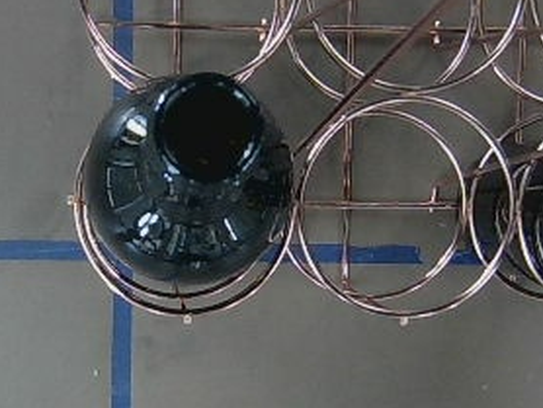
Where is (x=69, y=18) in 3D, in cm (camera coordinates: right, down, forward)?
(-10.1, -9.2, 45.2)

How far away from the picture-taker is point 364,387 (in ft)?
1.550

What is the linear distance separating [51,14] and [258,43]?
0.104 m

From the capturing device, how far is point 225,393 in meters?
0.464

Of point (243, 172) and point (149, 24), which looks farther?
point (149, 24)

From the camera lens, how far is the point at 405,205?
0.470 metres

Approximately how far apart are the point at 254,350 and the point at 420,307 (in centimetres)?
8.9

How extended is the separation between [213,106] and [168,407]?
287 mm

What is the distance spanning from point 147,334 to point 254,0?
0.177 m

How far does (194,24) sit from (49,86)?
7.9cm

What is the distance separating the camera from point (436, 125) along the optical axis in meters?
0.473

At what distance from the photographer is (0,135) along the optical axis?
448 millimetres

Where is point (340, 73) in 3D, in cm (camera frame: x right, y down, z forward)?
(3.4, -6.6, 46.9)

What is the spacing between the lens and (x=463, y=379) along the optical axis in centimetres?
47.9

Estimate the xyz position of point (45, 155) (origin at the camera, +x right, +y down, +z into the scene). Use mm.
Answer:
(-114, -25, 451)

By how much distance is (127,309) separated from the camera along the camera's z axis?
45.8cm

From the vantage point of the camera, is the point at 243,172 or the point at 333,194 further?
the point at 333,194

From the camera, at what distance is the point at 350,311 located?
47.1 cm

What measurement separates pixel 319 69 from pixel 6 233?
0.586ft

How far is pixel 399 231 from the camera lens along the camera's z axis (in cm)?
47.4
